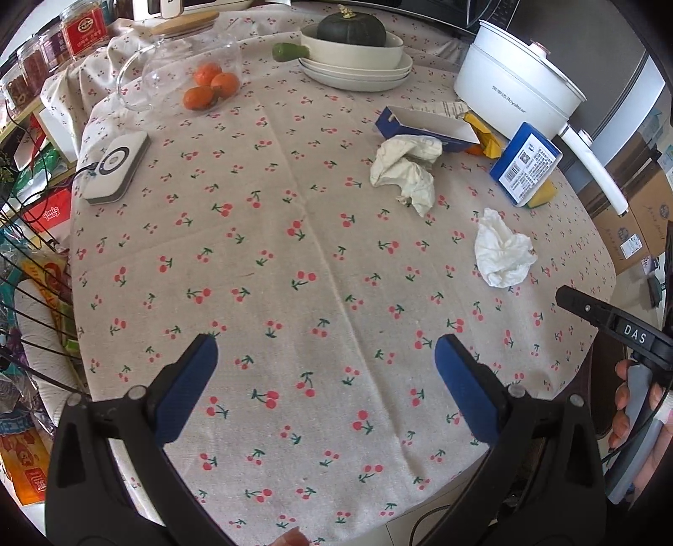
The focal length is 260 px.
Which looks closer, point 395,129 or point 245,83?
point 395,129

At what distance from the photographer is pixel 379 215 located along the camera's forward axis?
221mm

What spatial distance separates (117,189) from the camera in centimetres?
18.3

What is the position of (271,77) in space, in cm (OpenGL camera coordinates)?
(-7.8, 27.2, -29.8)

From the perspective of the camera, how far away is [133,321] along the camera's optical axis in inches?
6.07

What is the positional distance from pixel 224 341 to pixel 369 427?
4.55 inches

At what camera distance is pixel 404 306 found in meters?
0.189

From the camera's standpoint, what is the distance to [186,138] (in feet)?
0.764

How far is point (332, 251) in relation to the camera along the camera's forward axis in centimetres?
20.0

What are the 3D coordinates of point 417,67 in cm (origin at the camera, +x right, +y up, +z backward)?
(18.0, 38.7, -37.5)

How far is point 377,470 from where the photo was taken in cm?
13.5

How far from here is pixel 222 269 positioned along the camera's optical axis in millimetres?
182

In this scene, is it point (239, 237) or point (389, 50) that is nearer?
point (239, 237)

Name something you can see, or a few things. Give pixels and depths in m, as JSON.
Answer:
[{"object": "blue carton", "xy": [425, 127], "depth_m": 0.208}]

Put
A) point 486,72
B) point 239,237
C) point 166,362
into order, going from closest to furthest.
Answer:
1. point 166,362
2. point 239,237
3. point 486,72

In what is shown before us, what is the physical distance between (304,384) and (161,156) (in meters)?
0.262

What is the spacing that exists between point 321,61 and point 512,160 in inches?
10.71

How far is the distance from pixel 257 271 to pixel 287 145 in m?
0.139
